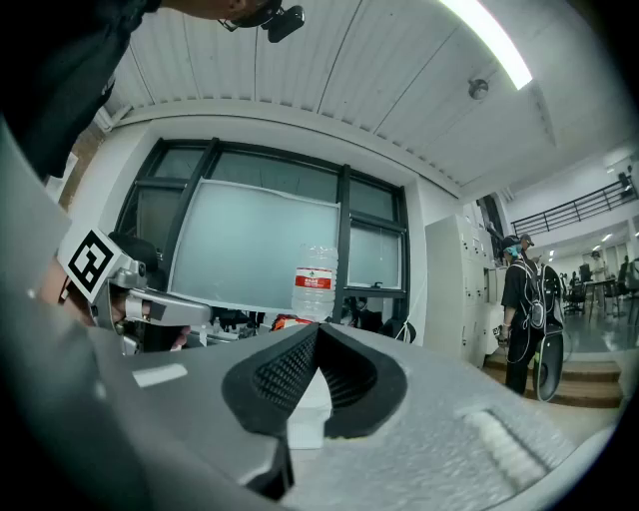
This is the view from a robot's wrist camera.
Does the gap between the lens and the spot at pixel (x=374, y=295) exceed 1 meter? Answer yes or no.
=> yes
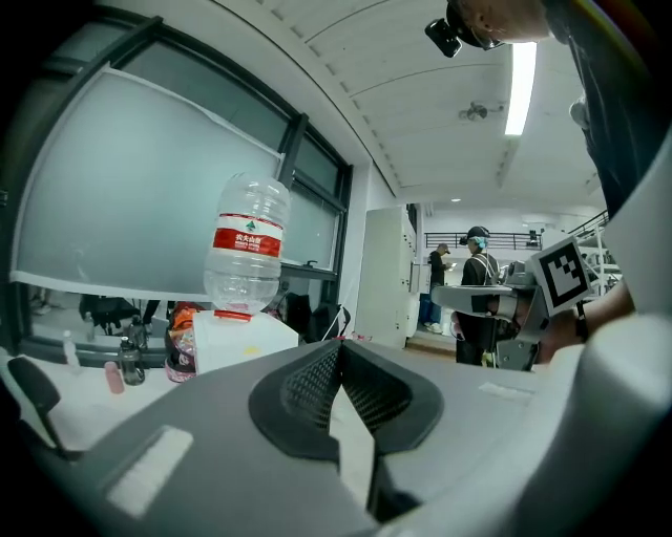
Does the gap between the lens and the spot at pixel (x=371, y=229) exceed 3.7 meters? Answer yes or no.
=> no
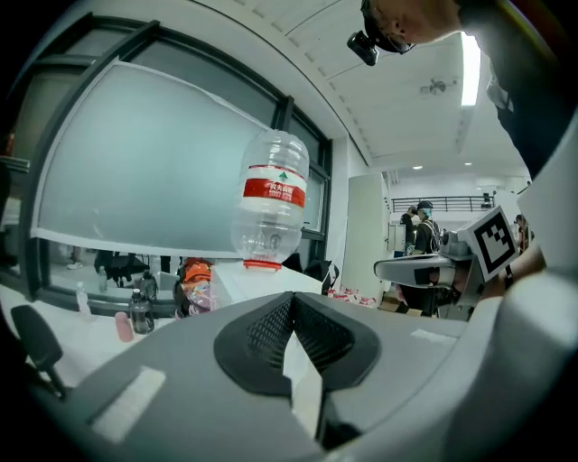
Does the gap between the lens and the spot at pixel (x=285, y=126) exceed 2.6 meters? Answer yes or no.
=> no
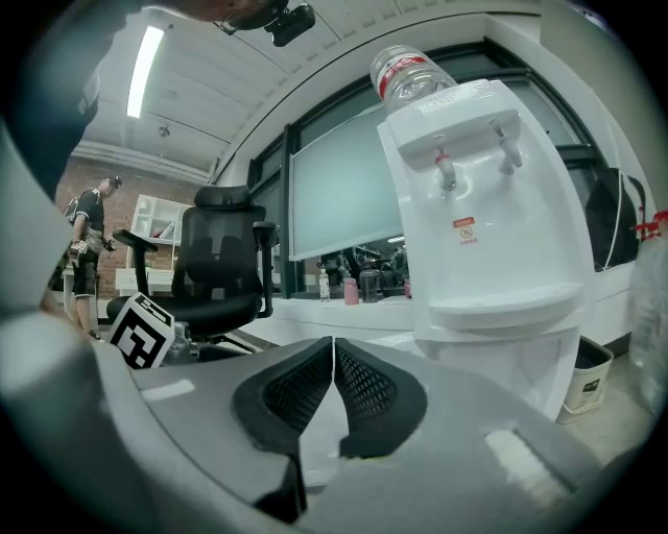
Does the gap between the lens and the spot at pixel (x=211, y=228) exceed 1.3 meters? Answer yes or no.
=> no
